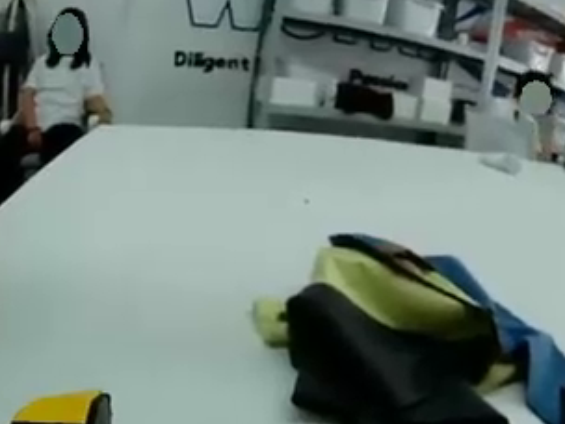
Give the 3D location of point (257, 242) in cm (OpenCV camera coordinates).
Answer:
(-3.0, 3.6, 47.1)

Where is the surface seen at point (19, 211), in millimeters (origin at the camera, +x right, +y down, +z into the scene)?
(-385, -3, 482)

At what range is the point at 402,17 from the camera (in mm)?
2098

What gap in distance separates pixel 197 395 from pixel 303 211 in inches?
14.52

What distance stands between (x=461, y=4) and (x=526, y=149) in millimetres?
1965

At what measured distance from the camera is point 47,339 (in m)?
0.271

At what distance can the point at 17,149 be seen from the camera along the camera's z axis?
164.7 cm

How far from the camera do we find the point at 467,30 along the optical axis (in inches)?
108.33

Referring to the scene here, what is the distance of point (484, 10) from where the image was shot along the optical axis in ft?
9.061

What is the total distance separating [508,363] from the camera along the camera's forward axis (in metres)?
0.269

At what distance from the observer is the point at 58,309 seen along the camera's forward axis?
1.007ft

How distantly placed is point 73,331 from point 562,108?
4.036m

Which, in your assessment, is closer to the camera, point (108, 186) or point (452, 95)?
point (108, 186)

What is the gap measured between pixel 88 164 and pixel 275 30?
159.1 cm

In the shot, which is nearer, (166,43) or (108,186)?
(108,186)

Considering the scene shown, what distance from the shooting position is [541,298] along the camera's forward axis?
0.394 meters

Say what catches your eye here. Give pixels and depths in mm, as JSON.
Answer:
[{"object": "large white table", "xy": [105, 257], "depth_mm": 400}]

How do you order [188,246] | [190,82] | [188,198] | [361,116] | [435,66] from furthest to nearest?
[435,66], [190,82], [361,116], [188,198], [188,246]
